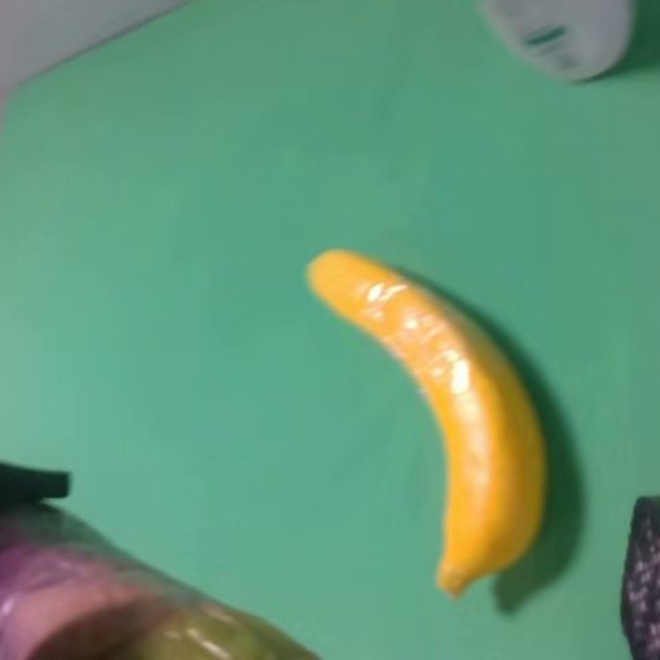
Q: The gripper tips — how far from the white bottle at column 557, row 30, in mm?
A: Roughly 305 mm.
